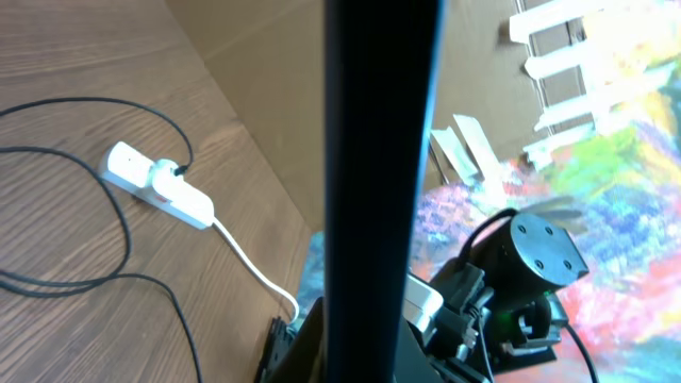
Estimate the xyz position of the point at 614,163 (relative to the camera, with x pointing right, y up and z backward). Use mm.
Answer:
(780, 83, -978)

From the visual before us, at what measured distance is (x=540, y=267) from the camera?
0.23 m

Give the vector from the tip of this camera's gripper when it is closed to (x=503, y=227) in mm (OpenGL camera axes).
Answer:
(118, 9, -153)

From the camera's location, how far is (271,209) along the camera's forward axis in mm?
924

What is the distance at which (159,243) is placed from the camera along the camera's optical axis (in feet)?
1.78

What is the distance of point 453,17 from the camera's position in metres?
0.83

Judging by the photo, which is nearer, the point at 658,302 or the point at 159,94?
the point at 159,94

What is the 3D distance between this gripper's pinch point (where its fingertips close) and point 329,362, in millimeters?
36

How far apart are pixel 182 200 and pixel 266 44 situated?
0.49 meters

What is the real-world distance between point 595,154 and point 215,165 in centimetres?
102.0

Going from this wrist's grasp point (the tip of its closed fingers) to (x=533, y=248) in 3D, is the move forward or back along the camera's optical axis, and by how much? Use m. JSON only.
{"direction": "forward", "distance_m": 0.143}

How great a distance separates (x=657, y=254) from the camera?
3.578 ft

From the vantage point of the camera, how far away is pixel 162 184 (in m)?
0.53

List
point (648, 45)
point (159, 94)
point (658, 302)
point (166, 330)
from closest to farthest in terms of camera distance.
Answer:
1. point (166, 330)
2. point (159, 94)
3. point (648, 45)
4. point (658, 302)

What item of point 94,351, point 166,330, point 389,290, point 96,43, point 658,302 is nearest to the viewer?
point 389,290

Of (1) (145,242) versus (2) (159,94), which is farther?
(2) (159,94)

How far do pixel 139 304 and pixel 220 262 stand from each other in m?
0.19

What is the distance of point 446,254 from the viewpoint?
1.16 m

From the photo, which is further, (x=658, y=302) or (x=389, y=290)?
(x=658, y=302)

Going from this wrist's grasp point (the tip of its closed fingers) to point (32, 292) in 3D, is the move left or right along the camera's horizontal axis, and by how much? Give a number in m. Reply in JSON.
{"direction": "left", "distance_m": 0.328}

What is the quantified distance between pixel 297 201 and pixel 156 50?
0.54 metres

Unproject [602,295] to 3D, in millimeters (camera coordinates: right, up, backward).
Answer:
(898, -354, -1176)

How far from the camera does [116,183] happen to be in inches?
19.83

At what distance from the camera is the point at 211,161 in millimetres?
755

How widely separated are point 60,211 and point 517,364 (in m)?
0.53

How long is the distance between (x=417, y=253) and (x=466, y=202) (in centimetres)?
23.8

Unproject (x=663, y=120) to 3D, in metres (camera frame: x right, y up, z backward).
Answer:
(0.865, 0.192, -0.921)
